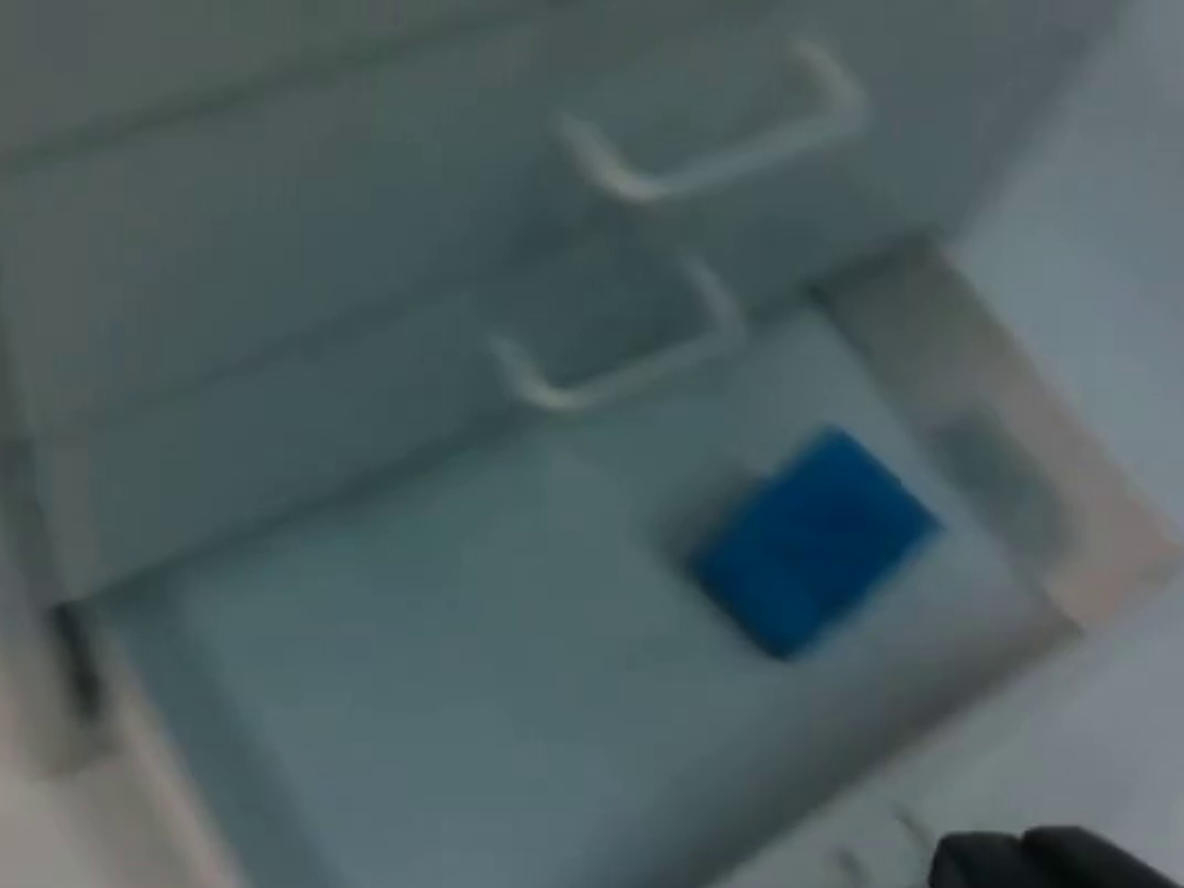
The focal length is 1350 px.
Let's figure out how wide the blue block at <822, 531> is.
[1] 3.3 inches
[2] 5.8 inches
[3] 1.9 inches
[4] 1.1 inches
[3] 1.9 inches
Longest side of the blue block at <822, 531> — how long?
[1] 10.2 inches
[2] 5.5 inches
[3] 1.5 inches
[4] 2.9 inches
[4] 2.9 inches
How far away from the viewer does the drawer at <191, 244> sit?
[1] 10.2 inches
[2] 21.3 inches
[1] 10.2 inches
